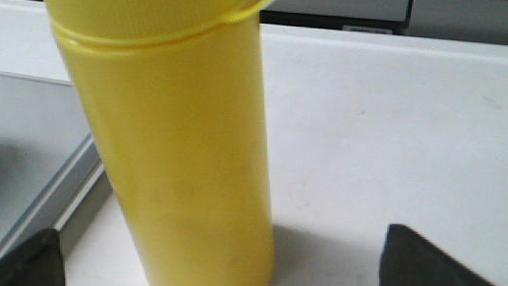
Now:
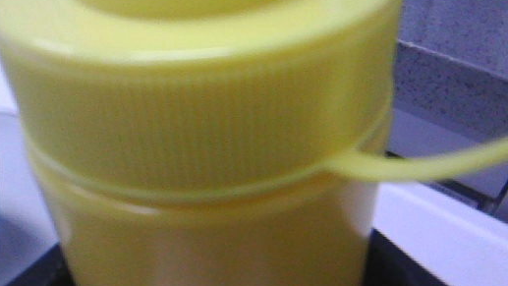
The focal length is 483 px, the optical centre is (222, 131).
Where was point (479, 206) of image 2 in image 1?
[394, 32]
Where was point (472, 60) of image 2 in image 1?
out of view
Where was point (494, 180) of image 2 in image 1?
[398, 5]
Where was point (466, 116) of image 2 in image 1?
out of view
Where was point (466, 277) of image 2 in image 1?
[389, 85]
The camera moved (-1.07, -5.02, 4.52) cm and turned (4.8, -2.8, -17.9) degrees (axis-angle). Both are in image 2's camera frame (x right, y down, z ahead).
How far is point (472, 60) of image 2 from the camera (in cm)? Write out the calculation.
Match in image 1: out of view, so can't triangulate
Depth: about 30.0 cm
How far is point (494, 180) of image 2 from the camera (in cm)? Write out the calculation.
Match in image 1: (398, 5)
Lens distortion: small
Corrected for the turn = (398, 5) rotated by (-4.8, 2.8, 17.9) degrees = (447, 108)
Disparity in y = 108 - 180 = -72 px
Pixels from centre = 108 - 131 = -23 px
Depth = (focal length * move down - pixels from centre * move ahead) / disparity = (483 * (-5.02) - (-23) * 4.52) / (-72) = (-2424.66 - (-103.96)) / (-72) = -2320.7 / (-72) = 32.2 cm
